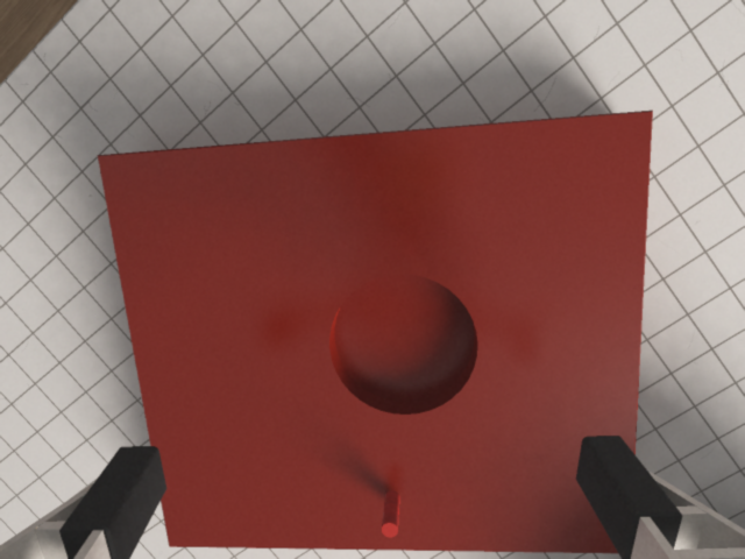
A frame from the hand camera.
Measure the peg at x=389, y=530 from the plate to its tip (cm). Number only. 1.6
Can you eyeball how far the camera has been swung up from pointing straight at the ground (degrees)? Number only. 13
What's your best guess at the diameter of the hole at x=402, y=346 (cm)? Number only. 4.8
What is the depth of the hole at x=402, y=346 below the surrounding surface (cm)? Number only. 1.0
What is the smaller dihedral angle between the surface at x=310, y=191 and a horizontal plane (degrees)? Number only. 0
